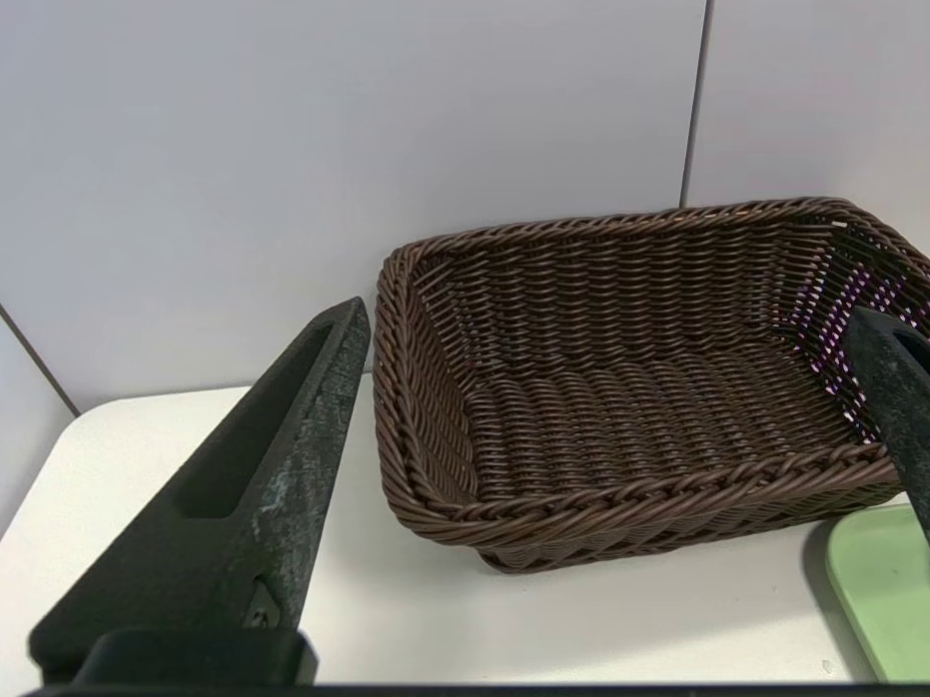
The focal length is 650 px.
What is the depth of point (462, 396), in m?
0.400
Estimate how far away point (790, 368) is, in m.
0.423
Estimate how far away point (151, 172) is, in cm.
33.4
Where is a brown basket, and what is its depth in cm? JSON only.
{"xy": [620, 410], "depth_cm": 39.9}
